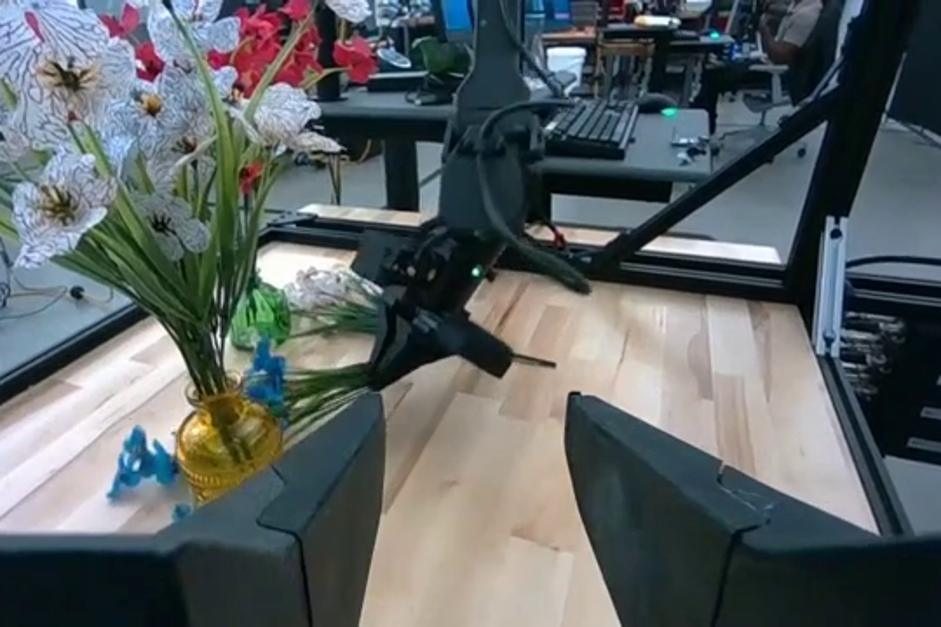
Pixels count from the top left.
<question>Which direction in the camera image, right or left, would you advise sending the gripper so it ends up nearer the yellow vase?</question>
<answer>left</answer>
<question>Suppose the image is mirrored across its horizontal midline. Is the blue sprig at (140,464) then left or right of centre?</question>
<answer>left</answer>
